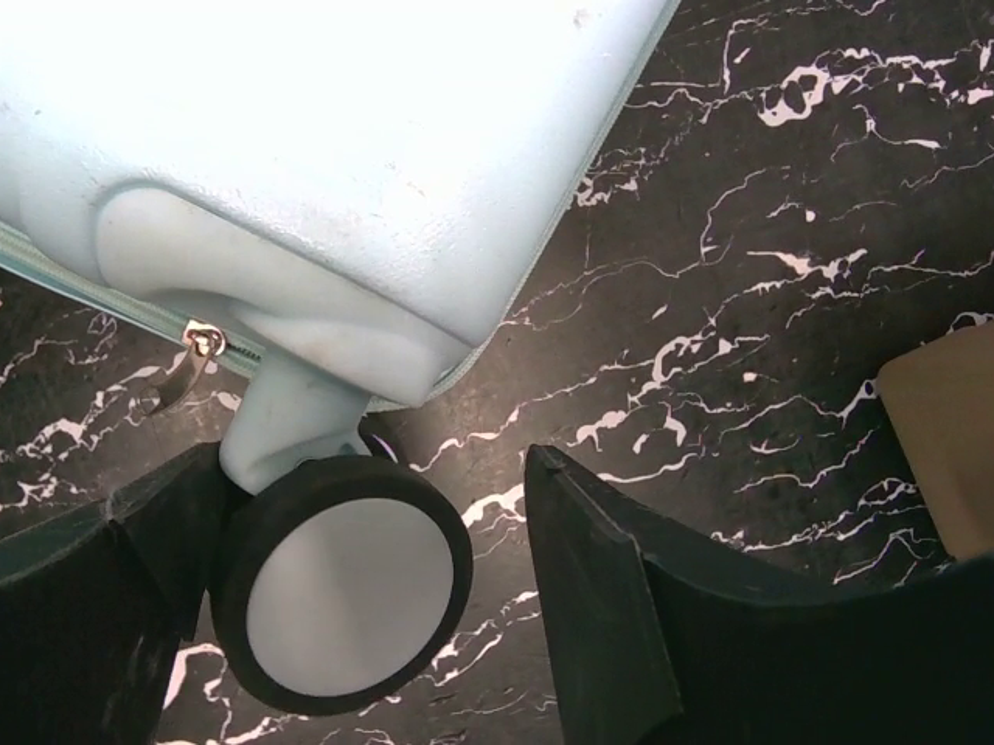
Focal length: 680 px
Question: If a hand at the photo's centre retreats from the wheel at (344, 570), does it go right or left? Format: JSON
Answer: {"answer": "right"}

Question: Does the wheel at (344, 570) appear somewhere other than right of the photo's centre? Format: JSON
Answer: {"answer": "yes"}

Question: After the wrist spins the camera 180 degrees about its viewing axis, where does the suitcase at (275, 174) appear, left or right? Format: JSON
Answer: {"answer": "right"}

